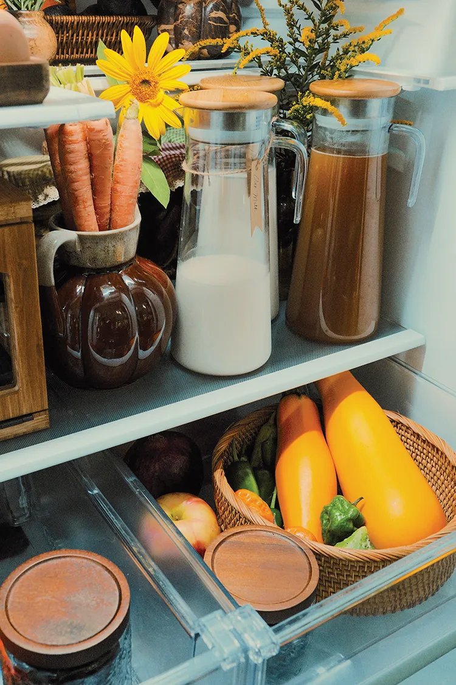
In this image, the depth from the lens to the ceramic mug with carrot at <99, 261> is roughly 36.1 inches.
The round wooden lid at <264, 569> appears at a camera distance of 36.8 inches.
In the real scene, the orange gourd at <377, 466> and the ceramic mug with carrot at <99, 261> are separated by 14.5 inches, point to point.
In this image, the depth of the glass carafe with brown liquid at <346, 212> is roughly 40.5 inches.
